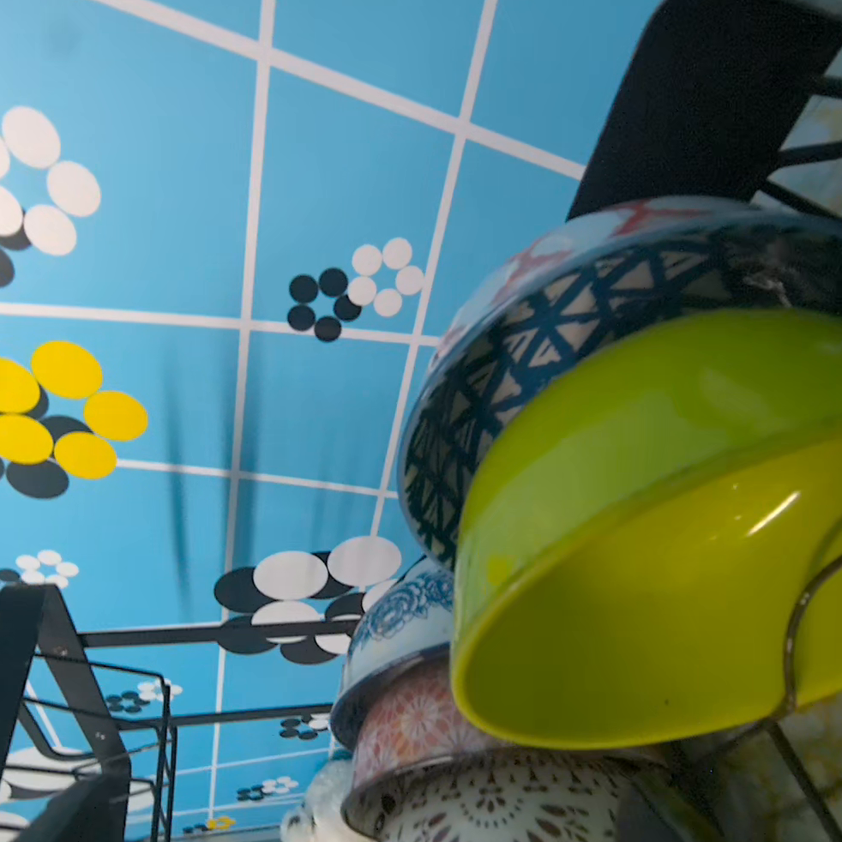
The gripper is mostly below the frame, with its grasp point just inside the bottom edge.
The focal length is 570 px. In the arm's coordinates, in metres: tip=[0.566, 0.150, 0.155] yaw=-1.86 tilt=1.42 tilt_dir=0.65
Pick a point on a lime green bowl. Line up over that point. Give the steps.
Lime green bowl: pixel (741, 529)
Where the gripper would land: (349, 810)
Gap right in the image: about -0.027 m, after correcting for the viewing angle (in raw pixels, the point is right of the landing spot)
Gap up in the image: about 0.048 m
Image right, in the arm's axes = (cos(yaw), sin(yaw)) = (cos(-1.86), sin(-1.86)) = (-0.285, -0.958)
Image up, in the arm's axes = (-sin(yaw), cos(yaw)) = (0.958, -0.285)
Move = gap right * image right + gap up * image up = -0.027 * (-0.285, -0.958) + 0.048 * (0.958, -0.285) = (0.054, 0.012) m
Target = tip + move = (0.566, 0.150) + (0.054, 0.012) = (0.620, 0.162) m
Length of the move = sqrt(0.054^2 + 0.012^2) = 0.055 m
Lined up before moving (within 0.02 m)? 0.055 >= 0.02, so no
